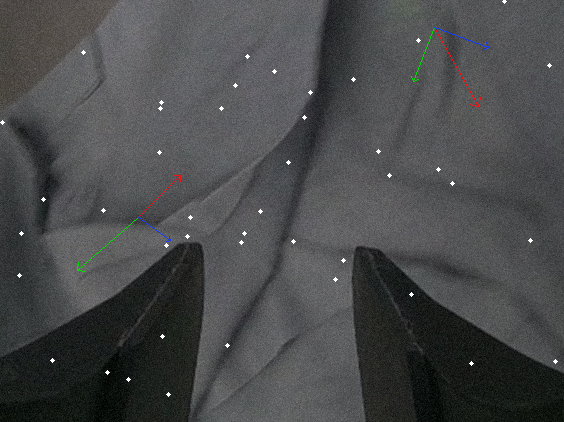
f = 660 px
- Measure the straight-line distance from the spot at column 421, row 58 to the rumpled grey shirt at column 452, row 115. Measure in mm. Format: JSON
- {"answer_mm": 24}
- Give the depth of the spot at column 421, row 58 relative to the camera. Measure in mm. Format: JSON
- {"answer_mm": 234}
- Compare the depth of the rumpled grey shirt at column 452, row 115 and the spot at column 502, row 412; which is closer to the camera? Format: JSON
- {"answer": "spot at column 502, row 412"}
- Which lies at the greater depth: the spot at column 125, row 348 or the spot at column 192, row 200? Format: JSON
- {"answer": "spot at column 192, row 200"}
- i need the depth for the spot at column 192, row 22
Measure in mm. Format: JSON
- {"answer_mm": 294}
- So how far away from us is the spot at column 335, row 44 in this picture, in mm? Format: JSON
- {"answer_mm": 254}
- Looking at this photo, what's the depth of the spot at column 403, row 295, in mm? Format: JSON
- {"answer_mm": 110}
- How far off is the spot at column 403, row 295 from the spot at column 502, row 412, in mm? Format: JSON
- {"answer_mm": 63}
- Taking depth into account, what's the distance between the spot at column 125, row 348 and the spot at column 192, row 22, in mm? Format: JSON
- {"answer_mm": 233}
